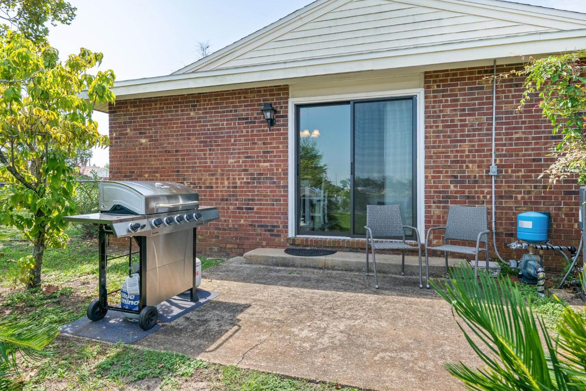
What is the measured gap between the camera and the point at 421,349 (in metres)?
2.49

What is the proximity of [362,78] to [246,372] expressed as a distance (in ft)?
14.3

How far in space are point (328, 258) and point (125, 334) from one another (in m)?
2.79

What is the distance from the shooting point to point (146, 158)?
6406 mm

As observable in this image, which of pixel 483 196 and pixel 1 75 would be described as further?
pixel 483 196

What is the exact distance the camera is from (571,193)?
4402mm

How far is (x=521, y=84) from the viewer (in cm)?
456

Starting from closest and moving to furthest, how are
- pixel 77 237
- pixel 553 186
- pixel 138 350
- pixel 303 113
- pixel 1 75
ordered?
pixel 138 350
pixel 1 75
pixel 553 186
pixel 303 113
pixel 77 237

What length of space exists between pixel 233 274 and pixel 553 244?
414 centimetres

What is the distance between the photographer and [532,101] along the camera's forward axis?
4512 millimetres

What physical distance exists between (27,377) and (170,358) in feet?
2.84

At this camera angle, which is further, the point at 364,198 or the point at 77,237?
the point at 77,237

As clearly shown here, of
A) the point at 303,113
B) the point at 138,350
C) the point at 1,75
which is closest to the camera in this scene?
the point at 138,350

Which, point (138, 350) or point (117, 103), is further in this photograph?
point (117, 103)

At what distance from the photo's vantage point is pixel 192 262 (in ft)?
11.0

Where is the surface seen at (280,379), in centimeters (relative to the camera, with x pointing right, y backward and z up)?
(-8, -210, -111)

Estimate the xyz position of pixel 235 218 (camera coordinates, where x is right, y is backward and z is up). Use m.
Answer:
(-0.98, -5.87, -0.38)

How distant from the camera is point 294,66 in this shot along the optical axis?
5062 mm

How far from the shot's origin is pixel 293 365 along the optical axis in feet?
7.41

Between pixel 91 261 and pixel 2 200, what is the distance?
2.21 m

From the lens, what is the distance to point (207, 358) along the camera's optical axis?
237 cm

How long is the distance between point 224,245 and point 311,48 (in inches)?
145

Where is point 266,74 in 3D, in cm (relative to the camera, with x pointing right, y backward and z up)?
(-40, -525, 183)
